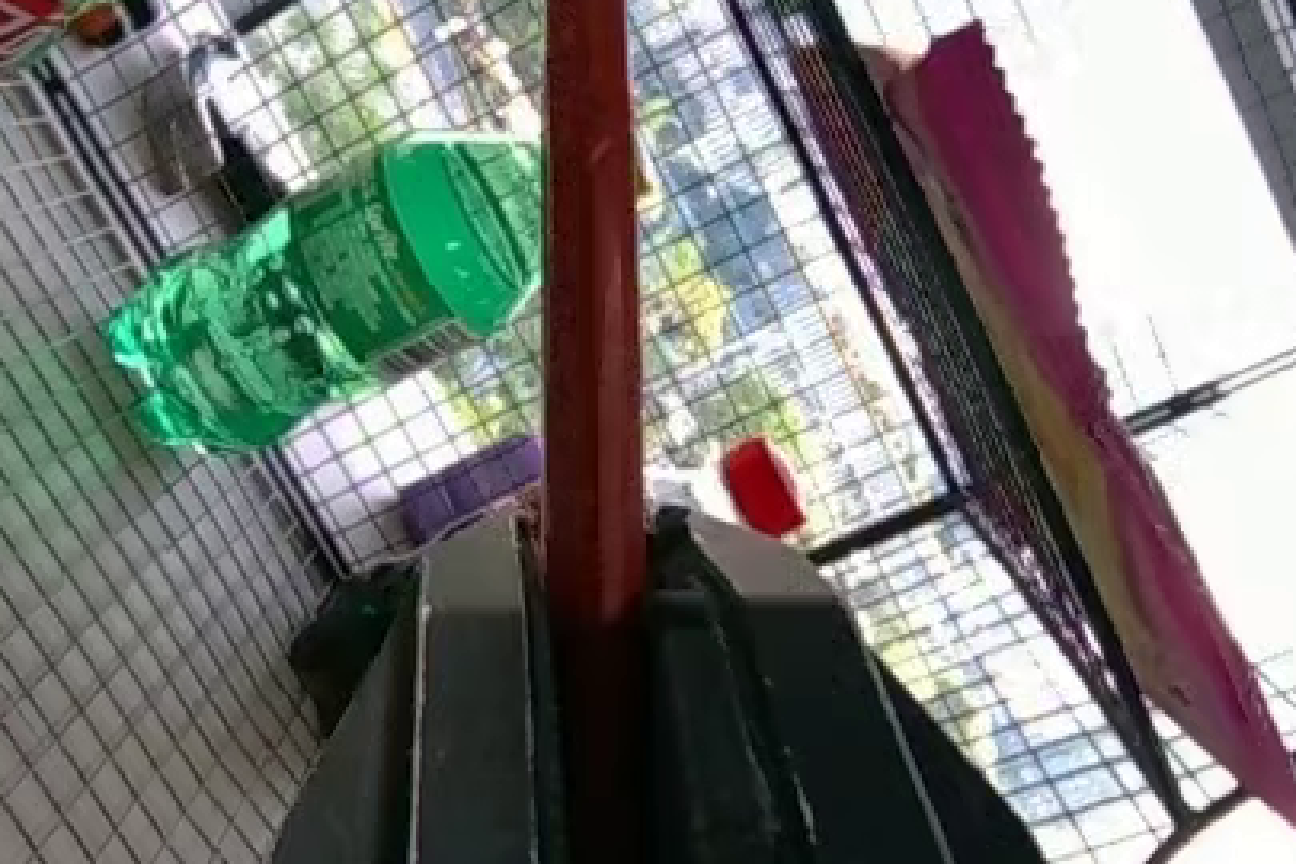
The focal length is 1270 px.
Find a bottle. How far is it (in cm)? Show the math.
Position in the image: (385, 270)
Edges: (294, 200), (386, 383)
Size in the image = √((386 − 294)² + (383 − 200)²) = 205 px
True size ≈ 5.7 cm
Distance from the camera = focal length × true size / size in the image = 1270 × 5.7 / 205 = 35.3 cm
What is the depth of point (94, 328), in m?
0.38
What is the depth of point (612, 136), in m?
0.08
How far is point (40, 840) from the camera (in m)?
0.27
